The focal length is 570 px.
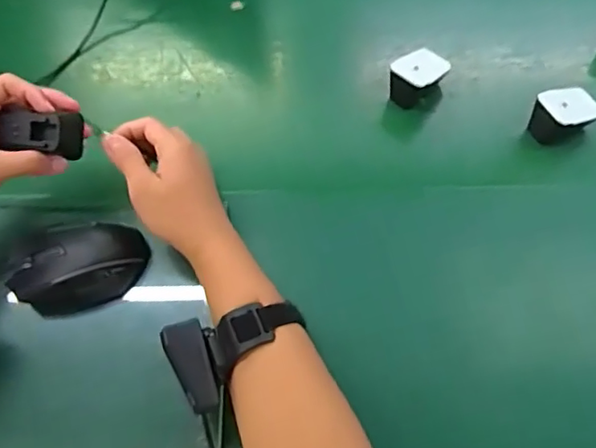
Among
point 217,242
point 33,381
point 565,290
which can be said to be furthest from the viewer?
point 565,290

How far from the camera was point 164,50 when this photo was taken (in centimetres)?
70.5

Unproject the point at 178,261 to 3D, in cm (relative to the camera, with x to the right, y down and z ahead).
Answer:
(-11.3, 3.6, 53.7)

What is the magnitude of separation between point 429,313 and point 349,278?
108 millimetres

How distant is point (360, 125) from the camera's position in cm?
71.7

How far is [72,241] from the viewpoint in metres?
0.498

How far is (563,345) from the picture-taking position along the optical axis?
635mm

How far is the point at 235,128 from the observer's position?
717 mm

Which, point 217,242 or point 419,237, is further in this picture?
point 419,237

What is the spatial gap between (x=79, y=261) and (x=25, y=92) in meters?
0.150

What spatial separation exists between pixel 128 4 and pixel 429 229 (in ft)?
1.515

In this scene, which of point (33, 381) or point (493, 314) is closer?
point (33, 381)

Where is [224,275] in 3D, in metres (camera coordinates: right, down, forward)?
(-0.060, 0.042, 0.462)

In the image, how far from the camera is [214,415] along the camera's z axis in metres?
0.461

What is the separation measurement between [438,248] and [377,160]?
0.135 metres

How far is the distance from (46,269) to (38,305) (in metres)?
0.038

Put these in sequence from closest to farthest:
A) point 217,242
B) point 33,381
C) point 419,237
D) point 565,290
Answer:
point 217,242 < point 33,381 < point 565,290 < point 419,237

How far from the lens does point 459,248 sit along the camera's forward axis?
0.698m

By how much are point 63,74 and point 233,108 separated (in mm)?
200

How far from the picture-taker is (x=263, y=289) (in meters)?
0.472

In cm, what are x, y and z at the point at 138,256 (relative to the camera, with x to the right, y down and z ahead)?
(-14.5, 2.9, 51.7)

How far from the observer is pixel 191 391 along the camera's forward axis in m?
0.429

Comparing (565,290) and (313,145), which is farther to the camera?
(313,145)
